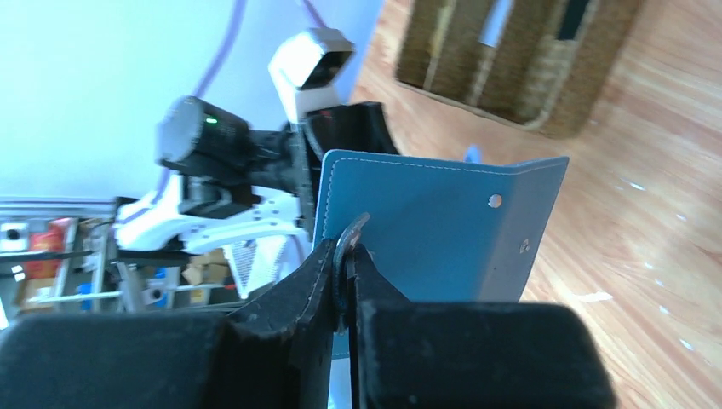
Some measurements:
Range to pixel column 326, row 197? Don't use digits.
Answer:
Fourteen centimetres
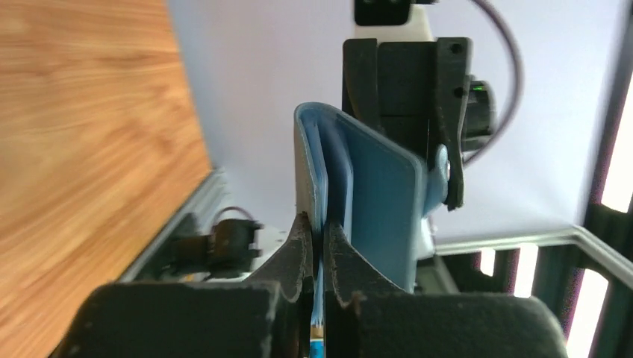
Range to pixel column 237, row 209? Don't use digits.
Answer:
Eighty-five centimetres
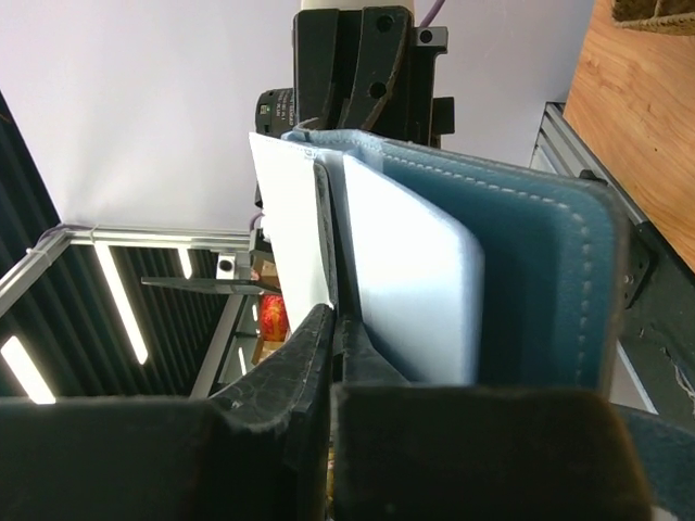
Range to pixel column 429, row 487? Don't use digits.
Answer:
Three centimetres
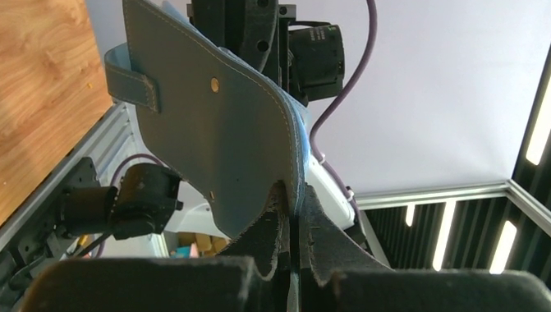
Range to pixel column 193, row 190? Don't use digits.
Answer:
Forty-nine centimetres
